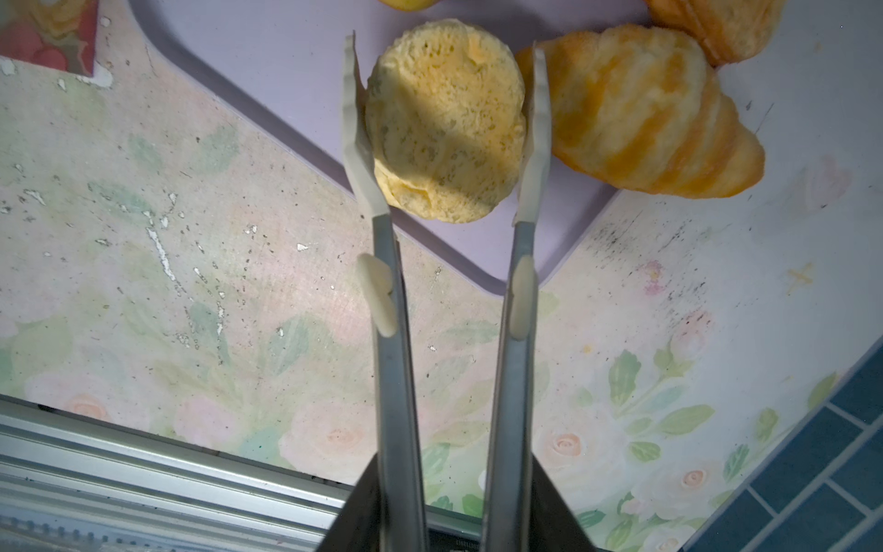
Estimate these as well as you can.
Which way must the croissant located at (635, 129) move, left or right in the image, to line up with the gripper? left
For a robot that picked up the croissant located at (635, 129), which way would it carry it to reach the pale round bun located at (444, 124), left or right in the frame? left
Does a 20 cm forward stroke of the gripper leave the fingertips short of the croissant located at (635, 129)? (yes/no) No
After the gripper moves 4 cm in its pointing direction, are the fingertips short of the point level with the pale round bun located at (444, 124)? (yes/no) Yes
